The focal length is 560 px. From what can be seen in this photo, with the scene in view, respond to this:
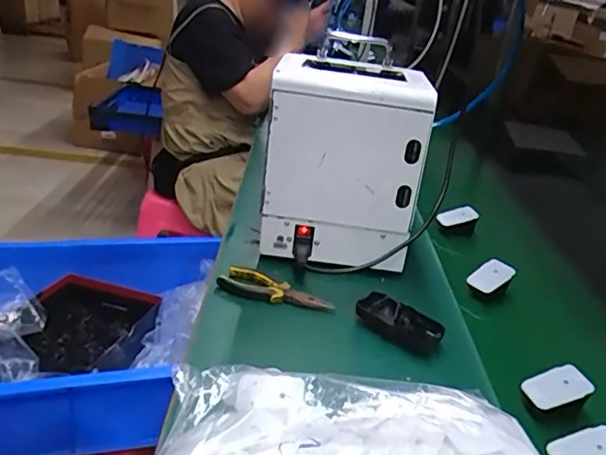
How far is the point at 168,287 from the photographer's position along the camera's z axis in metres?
1.056

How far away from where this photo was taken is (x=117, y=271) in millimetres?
1064

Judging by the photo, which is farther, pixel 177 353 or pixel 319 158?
pixel 177 353

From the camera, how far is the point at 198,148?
5.044ft

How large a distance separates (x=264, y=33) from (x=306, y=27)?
16.9cm

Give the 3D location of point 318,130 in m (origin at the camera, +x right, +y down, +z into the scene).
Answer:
(0.020, -0.127, 0.744)

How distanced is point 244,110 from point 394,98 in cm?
80.7

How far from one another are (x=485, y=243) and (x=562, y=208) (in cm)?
116.4

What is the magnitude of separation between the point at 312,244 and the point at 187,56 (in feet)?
2.867

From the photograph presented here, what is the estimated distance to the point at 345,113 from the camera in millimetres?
726

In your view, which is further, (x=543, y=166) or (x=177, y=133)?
(x=543, y=166)

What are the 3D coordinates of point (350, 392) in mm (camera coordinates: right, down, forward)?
(45, 156, 532)

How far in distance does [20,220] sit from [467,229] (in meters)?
2.302

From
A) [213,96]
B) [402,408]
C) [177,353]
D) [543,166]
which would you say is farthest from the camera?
[543,166]

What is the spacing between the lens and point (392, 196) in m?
0.778

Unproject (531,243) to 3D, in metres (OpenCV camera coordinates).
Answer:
(0.438, 0.030, 1.061)

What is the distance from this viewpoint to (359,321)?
28.15 inches

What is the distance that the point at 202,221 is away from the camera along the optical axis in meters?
1.548

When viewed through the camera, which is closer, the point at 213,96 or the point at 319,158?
the point at 319,158

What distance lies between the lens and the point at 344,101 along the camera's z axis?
2.360ft

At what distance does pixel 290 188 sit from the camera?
2.580 ft

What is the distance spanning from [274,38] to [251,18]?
102 mm

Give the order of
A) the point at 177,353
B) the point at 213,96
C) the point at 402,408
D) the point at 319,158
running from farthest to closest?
the point at 213,96, the point at 177,353, the point at 319,158, the point at 402,408
